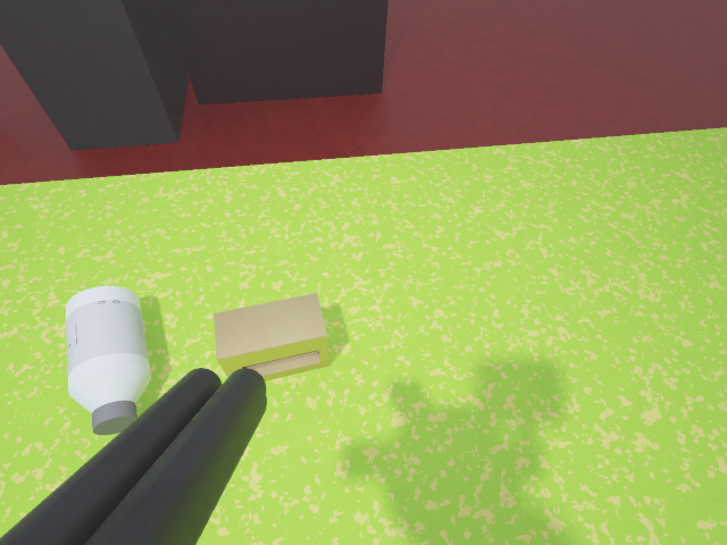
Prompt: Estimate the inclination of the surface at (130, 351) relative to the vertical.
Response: about 37 deg

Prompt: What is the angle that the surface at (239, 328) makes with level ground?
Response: about 0 deg

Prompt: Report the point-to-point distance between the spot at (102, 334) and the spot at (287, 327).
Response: about 14.8 cm

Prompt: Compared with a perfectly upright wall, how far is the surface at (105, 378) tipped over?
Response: about 54 deg

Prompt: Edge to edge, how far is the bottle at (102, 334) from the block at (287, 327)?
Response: about 6.2 cm

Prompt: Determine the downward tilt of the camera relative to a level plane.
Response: about 54 deg

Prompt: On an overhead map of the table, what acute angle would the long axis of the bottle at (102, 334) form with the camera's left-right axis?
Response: about 66 deg

